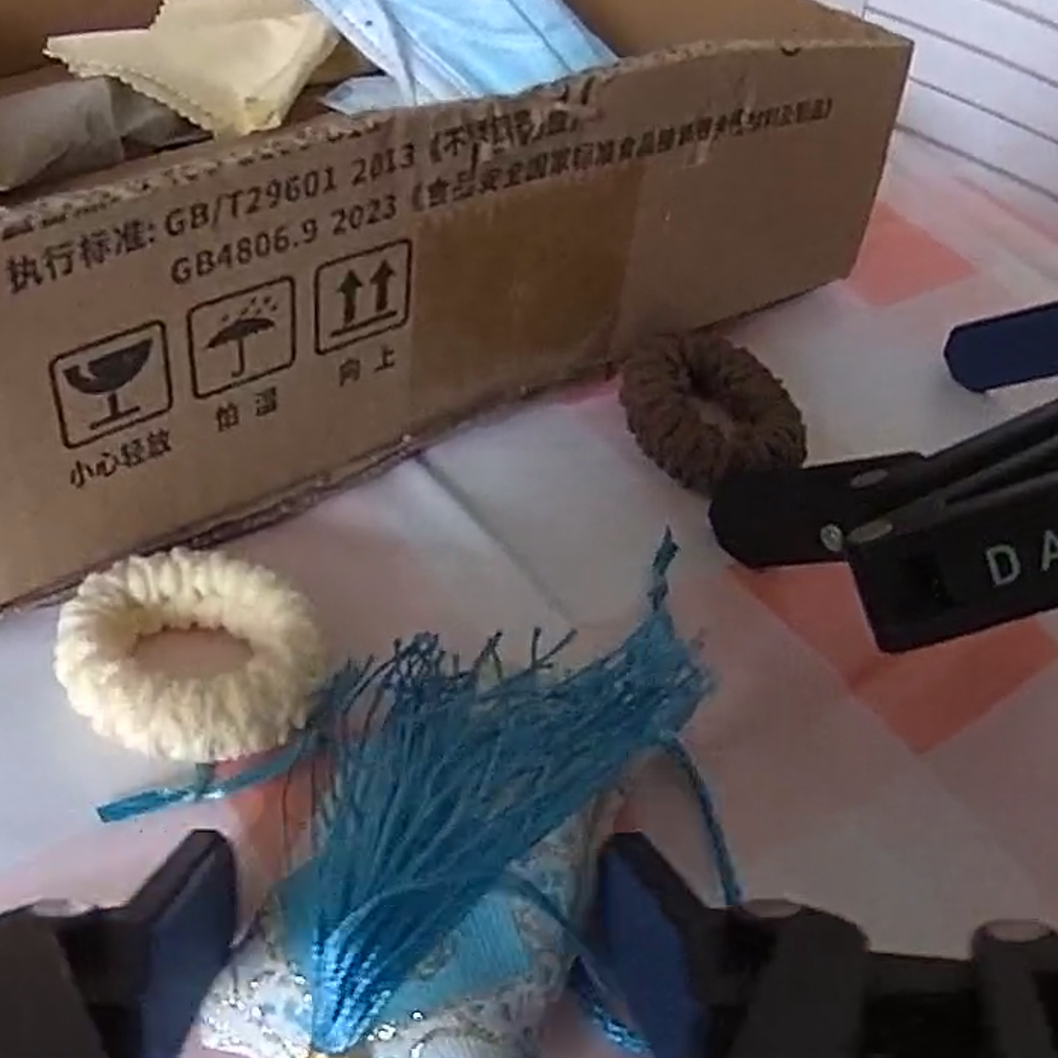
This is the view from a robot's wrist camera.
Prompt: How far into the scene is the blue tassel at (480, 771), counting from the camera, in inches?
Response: 5.8 in

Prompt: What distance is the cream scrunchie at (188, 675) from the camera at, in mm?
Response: 192 mm

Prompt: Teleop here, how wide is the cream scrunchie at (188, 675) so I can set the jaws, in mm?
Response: 45 mm

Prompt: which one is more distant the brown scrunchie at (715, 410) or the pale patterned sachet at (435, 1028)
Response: The brown scrunchie

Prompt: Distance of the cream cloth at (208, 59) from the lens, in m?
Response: 0.306 m

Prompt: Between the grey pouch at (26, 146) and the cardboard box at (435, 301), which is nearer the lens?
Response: The cardboard box

